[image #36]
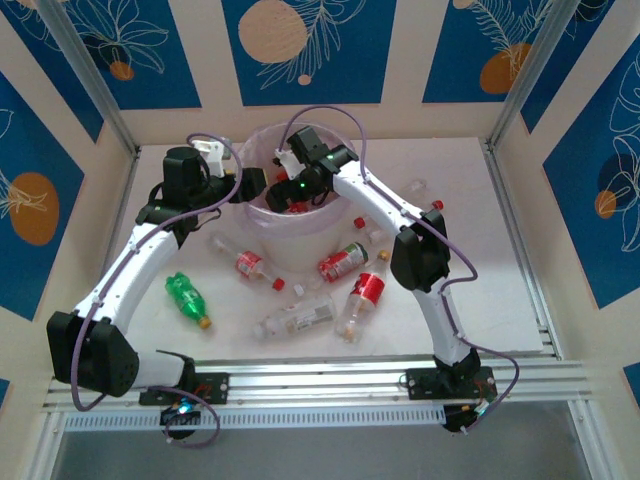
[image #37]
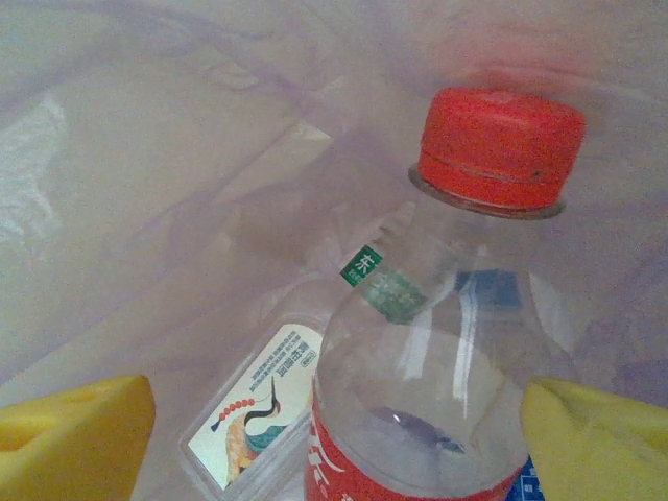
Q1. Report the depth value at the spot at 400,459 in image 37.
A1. 10.5 centimetres

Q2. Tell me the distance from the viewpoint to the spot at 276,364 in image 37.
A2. 18.0 centimetres

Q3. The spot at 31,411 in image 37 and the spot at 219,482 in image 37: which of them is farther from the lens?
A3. the spot at 219,482 in image 37

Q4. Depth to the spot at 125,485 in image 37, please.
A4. 8.4 centimetres

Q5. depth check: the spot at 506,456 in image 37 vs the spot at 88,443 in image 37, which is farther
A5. the spot at 506,456 in image 37

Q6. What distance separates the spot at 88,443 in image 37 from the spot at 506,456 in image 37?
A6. 9.7 centimetres

